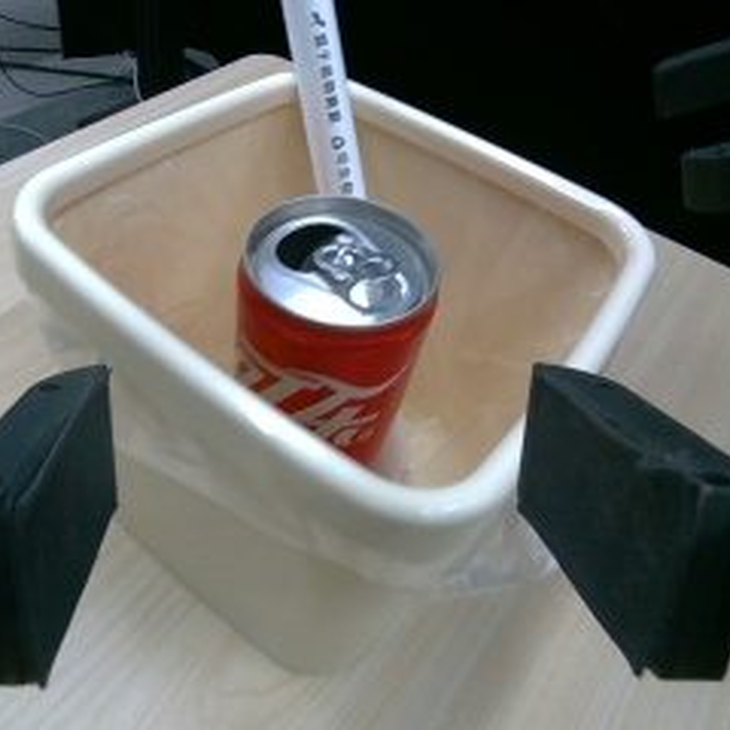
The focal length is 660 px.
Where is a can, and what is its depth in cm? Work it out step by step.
Location: (339, 266)
Opposite edges: (237, 285), (418, 350)
Span in pixels = √((418 - 237)² + (350 - 285)²) = 192 px
Physical span ≈ 5.2 cm
Depth = focal length · physical span / span in pixels = 660 · 5.2 / 192 = 17.9 cm
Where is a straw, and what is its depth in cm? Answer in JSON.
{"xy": [326, 123], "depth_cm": 25.1}
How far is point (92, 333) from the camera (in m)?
0.171
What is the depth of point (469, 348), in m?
0.292
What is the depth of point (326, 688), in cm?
25.4
